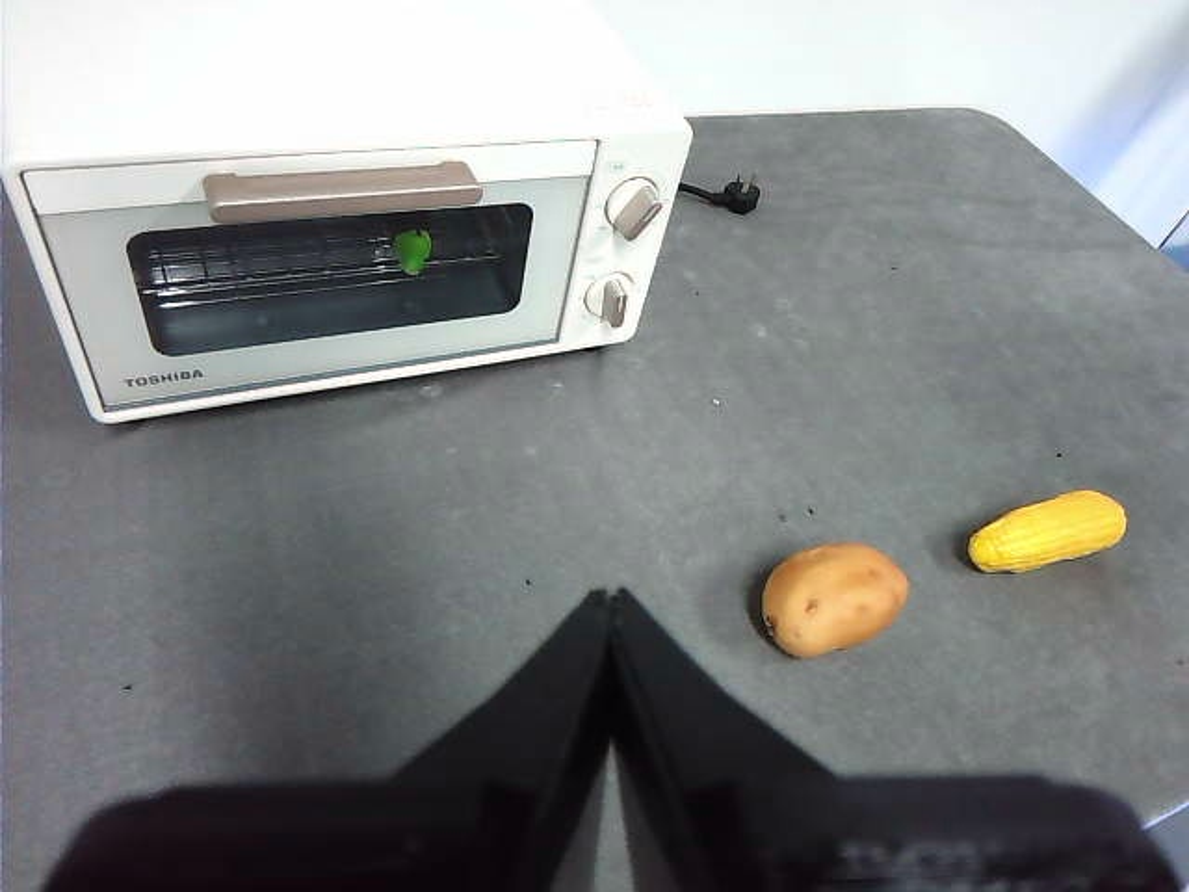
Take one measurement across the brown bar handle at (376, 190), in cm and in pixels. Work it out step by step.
Physical size ≈ 13.0 cm
Edge pixels: (207, 199), (478, 185)
Apparent size = √((478 − 207)² + (199 − 185)²) = 271 px
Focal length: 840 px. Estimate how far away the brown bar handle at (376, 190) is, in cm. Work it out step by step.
Depth = focal length × physical size ÷ apparent size = 840 × 13.0 ÷ 271 = 40.3 cm
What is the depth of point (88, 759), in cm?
40.9
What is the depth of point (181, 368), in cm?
49.7
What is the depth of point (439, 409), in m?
0.596
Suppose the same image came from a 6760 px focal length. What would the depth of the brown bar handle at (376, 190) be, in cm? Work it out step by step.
Depth = focal length × physical size ÷ apparent size = 6760 × 13.0 ÷ 271 = 324.3 cm
